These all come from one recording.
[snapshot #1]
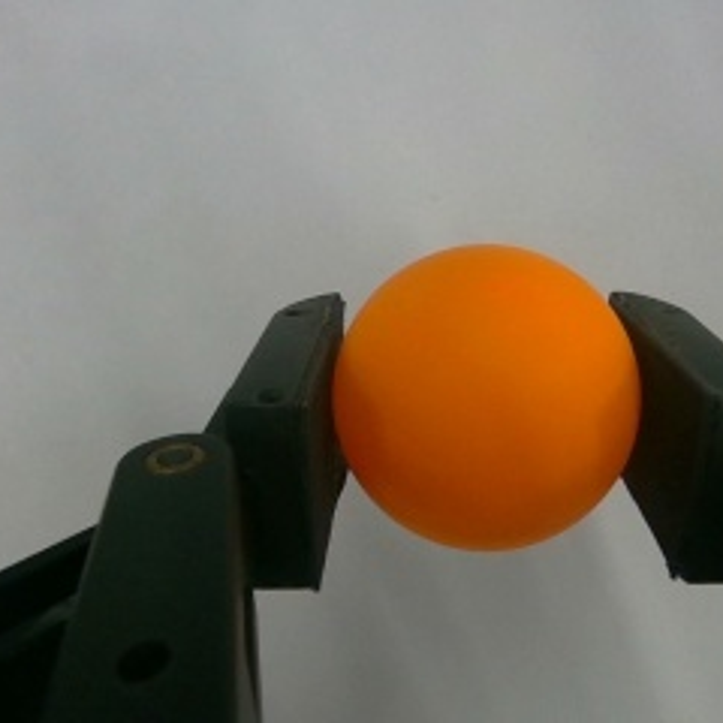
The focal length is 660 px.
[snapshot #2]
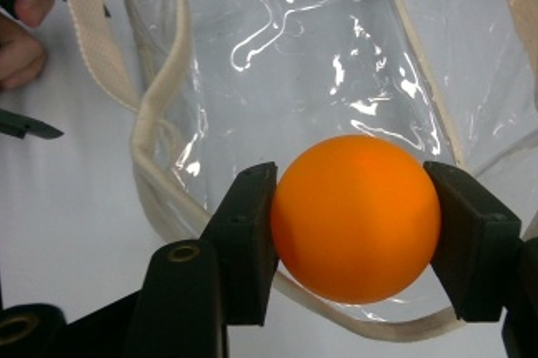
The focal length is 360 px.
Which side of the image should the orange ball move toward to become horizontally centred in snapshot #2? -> left
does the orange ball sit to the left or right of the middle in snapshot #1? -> right
